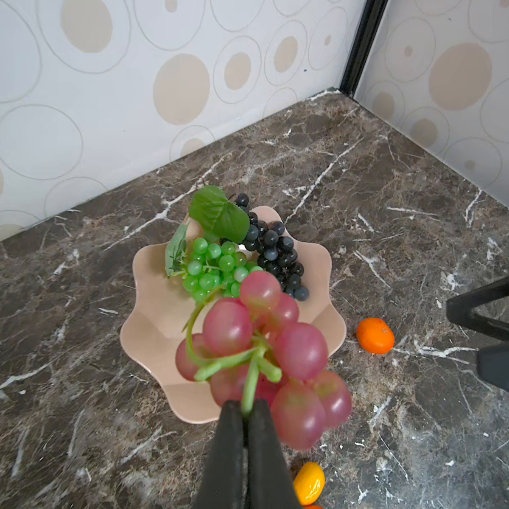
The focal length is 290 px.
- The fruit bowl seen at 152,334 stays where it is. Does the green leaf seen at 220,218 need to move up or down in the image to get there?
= down
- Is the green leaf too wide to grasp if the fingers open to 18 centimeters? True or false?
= False
